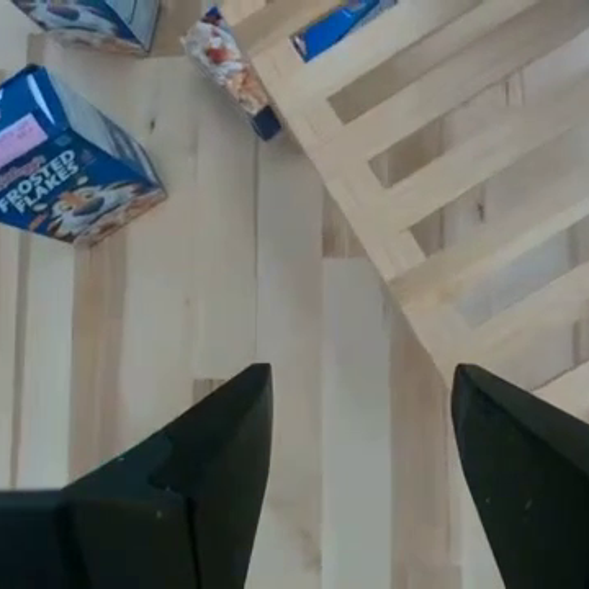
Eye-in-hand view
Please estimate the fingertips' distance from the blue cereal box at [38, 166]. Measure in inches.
The blue cereal box at [38, 166] is 9.0 inches away.
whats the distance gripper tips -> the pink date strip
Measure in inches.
It's 8.7 inches.
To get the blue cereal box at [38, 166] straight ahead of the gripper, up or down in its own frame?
In the end effector's frame, the vertical direction toward the blue cereal box at [38, 166] is up.
